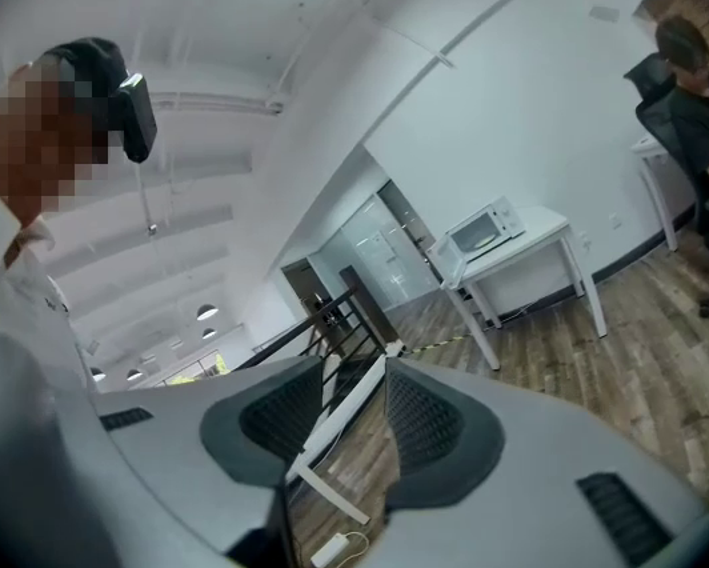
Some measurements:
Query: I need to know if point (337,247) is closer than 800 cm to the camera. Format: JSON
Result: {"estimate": true}
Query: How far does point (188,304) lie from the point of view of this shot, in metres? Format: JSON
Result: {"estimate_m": 4.969}
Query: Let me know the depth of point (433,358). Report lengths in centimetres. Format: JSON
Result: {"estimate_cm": 203.2}
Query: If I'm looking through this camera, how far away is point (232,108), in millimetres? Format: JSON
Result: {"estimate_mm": 1594}
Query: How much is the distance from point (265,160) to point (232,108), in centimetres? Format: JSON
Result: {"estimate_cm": 98.1}
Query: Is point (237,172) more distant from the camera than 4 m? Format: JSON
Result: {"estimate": false}
